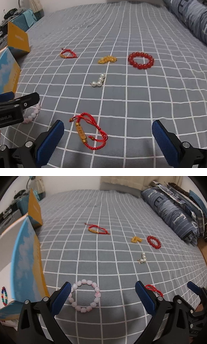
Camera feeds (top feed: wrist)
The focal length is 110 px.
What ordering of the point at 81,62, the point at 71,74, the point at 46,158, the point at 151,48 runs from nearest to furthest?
the point at 46,158, the point at 71,74, the point at 81,62, the point at 151,48

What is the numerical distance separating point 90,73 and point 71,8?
1.06 metres

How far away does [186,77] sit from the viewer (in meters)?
0.23

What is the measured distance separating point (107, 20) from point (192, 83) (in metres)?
0.62

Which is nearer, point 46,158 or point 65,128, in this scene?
point 46,158

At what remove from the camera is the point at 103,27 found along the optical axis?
533 millimetres

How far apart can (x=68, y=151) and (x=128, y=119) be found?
0.12 meters

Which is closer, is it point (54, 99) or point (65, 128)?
point (65, 128)

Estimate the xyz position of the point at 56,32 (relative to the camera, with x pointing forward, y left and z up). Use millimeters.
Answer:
(600, 305, 331)

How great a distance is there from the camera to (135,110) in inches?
7.62

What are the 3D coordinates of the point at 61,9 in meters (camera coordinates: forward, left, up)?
(1.013, 0.516, 0.902)

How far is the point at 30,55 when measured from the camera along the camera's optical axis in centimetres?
41.8

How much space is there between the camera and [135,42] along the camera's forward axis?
377mm

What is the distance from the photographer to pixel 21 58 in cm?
43.2

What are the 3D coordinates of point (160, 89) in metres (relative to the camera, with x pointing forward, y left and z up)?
(0.216, -0.124, -0.010)

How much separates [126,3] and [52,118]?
3.540 ft

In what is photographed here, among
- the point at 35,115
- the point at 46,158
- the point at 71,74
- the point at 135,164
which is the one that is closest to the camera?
the point at 46,158

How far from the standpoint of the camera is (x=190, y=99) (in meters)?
0.19

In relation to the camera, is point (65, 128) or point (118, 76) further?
point (118, 76)

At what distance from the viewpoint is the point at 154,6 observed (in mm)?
748

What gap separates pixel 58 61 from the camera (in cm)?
33.7

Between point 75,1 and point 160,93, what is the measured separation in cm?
126.6

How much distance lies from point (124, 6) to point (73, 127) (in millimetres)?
1008
